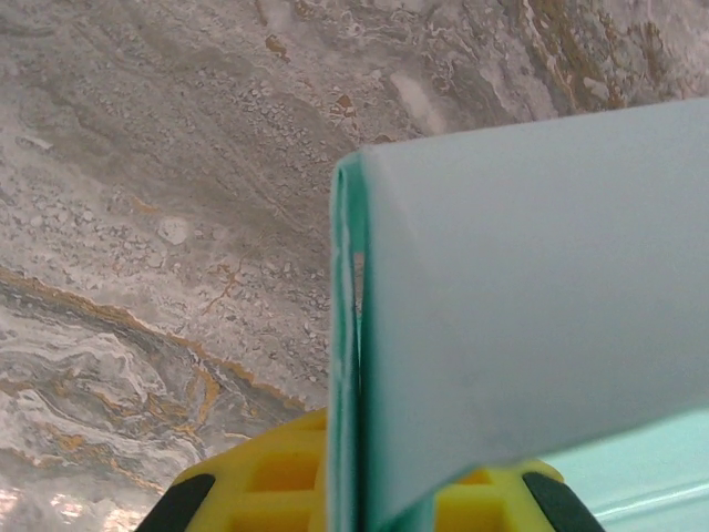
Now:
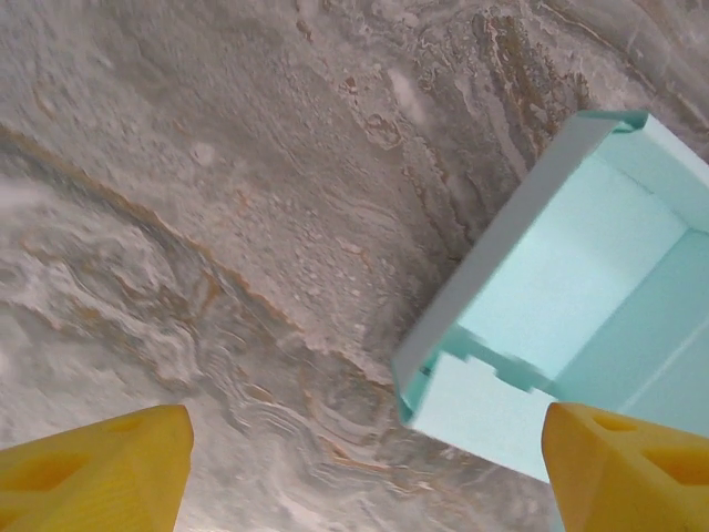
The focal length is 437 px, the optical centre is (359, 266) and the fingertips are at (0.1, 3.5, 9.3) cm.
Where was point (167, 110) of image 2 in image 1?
[123, 185]
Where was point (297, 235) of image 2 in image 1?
[303, 306]
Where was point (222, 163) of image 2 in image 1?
[198, 237]
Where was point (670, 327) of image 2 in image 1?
out of view
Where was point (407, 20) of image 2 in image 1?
[407, 5]
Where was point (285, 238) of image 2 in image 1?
[288, 312]
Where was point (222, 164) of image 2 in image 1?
[199, 238]
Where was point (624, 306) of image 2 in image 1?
out of view
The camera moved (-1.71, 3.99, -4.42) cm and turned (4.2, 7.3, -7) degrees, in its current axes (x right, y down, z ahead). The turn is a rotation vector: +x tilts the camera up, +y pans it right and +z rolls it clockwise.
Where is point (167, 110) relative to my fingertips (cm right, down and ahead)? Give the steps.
Match in image 1: (123, 185)
Lens distortion: small
Without the rotation = (123, 185) rotated by (-4.2, -7.3, 7) degrees = (60, 179)
Shift in x = 60 - 167 = -107 px
Pixels from centre = 60 - 359 = -299 px
Depth = (focal length * move right - pixels from centre * move ahead) / shift = (437 * (-1.71) - (-299) * (-4.42)) / (-107) = (-747.27 - 1321.58) / (-107) = -2068.85 / (-107) = 19.3 cm
Right of the camera ≈ -8.6 cm
Down from the camera ≈ -7.0 cm
Offset = (right, down, depth) - fingertips = (-8.6, -7.0, 19.3) - (0.1, 3.5, 9.3) = (-8.7, -10.5, 10.0) cm
Between the fingers? no
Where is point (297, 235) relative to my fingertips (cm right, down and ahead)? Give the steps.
Match in image 1: (303, 306)
Lens distortion: small
Without the rotation = (303, 306) rotated by (-4.2, -7.3, 7) degrees = (238, 329)
Shift in y = 329 - 235 = 94 px
Pixels from centre = 329 - 266 = 63 px
Depth = (focal length * move down - pixels from centre * move ahead) / shift = (437 * 3.99 - 63 * (-4.42)) / 94 = (1743.63 - (-278.46)) / 94 = 2022.09 / 94 = 21.5 cm
Right of the camera = (x - centre x) * depth / focal length = (297 - 359) * 21.5 / 437 = -3.1 cm
Down from the camera = (y - centre y) * depth / focal length = (235 - 266) * 21.5 / 437 = -1.5 cm
Offset = (right, down, depth) - fingertips = (-3.1, -1.5, 21.5) - (0.1, 3.5, 9.3) = (-3.2, -5.0, 12.2) cm
Between the fingers? no
